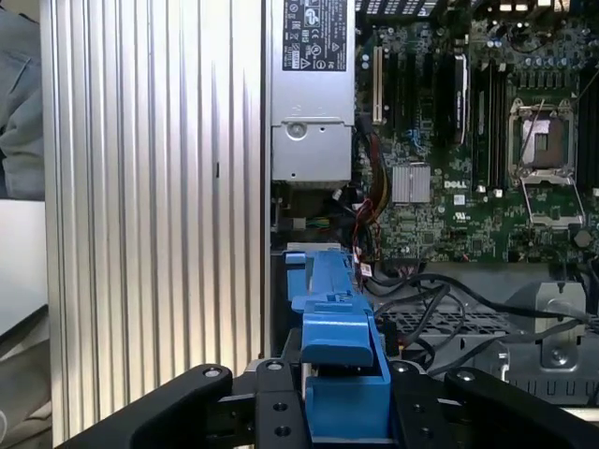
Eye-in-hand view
I'd like the distance from the camera to the surface at (x=270, y=120). approx. 29 cm
I want the depth gap: how far behind the surface at (x=234, y=420) is the surface at (x=564, y=358)? approx. 26 cm
Find the real distance, not the image one, between the surface at (x=270, y=120) and the surface at (x=564, y=358). approx. 36 cm
Is the surface at (x=124, y=383) more remote from the camera than the surface at (x=363, y=407)? Reply YES or NO. YES
Distance from the surface at (x=363, y=407) to the surface at (x=234, y=420)? approx. 3 cm
Find the depth of the surface at (x=224, y=20). approx. 45 cm
Looking at this photo, what's the depth of the surface at (x=316, y=201)? approx. 44 cm
How far is it from the surface at (x=316, y=201) over to the surface at (x=124, y=383)? approx. 33 cm
